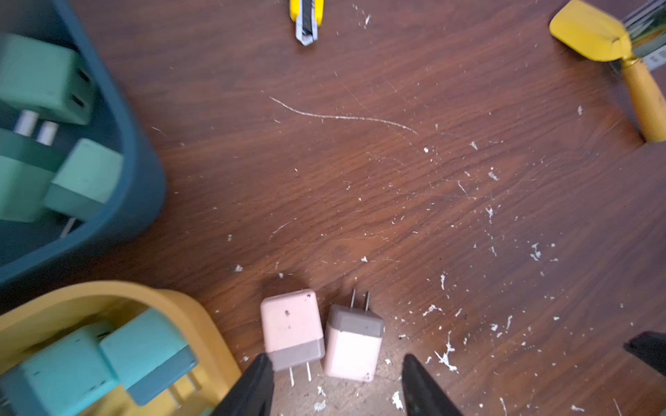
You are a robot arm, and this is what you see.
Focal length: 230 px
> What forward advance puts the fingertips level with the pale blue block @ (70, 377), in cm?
2.0 cm
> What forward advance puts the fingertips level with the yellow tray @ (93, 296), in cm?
2.3 cm
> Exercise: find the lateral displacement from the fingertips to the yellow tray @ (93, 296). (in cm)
11.5 cm left
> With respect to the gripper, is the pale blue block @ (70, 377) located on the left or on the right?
Left
